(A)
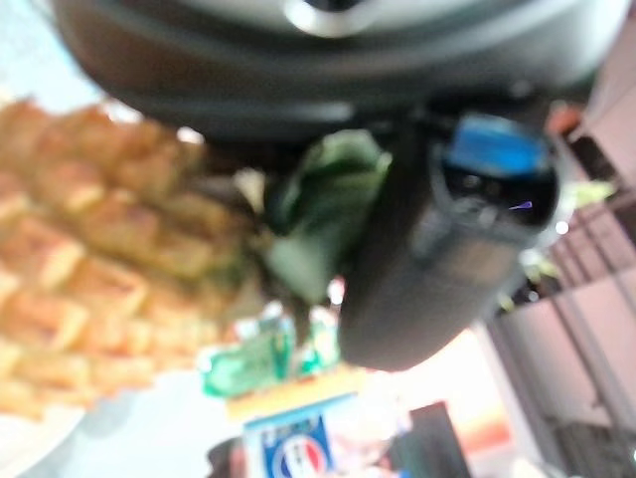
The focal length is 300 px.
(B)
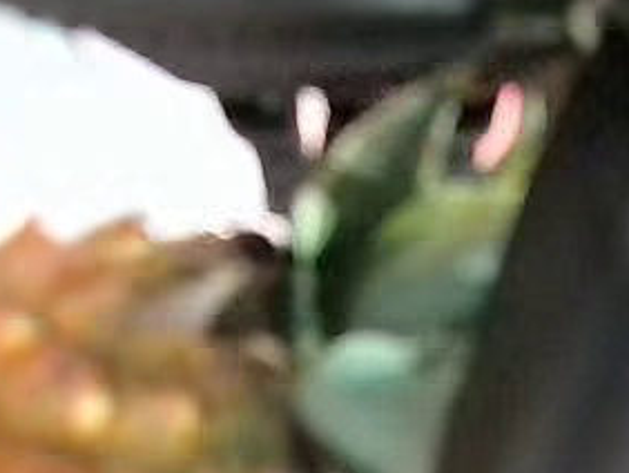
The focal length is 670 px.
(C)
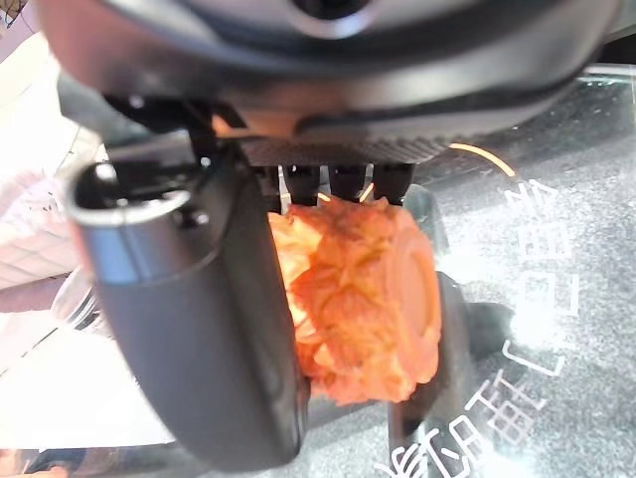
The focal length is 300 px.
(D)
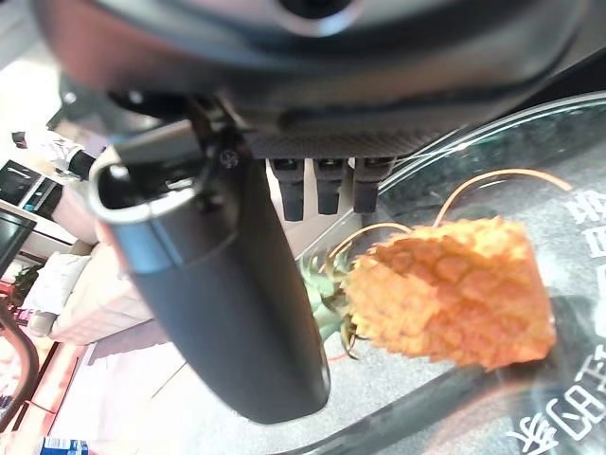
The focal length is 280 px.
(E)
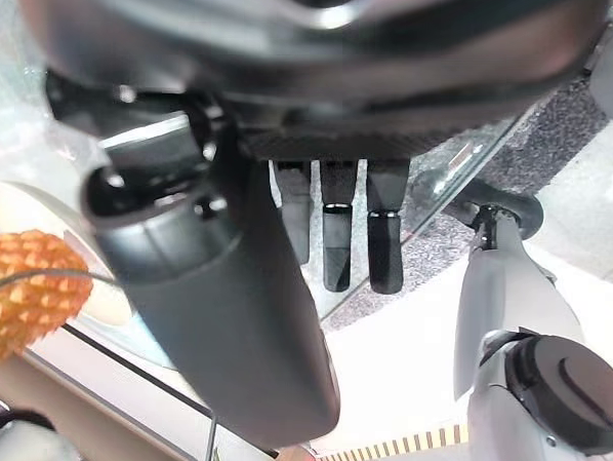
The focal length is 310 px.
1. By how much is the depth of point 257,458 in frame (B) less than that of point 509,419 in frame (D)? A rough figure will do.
0.07 m
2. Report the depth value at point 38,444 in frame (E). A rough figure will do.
0.15 m
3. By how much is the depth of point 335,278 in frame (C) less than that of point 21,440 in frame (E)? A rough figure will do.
0.05 m
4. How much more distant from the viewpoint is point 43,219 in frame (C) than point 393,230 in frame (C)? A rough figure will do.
0.62 m
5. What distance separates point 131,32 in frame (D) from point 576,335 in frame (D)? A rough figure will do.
0.25 m
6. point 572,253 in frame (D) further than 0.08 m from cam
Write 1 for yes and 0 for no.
1
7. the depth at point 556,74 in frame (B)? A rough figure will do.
0.07 m
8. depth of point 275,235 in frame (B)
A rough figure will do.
0.13 m
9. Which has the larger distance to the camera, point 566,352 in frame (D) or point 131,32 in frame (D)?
Point 566,352 in frame (D)
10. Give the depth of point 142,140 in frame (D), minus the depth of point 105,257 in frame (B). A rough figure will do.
-0.07 m
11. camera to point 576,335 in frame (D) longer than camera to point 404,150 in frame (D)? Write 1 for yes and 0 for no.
1
